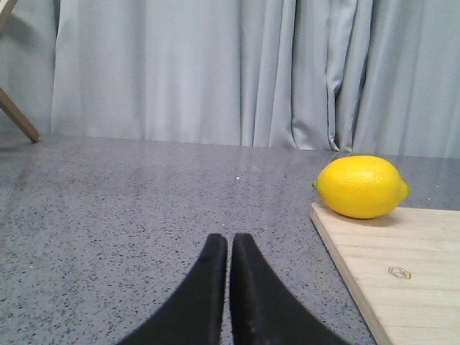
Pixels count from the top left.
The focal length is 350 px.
The real-world width of the lemon is close to 3 in.
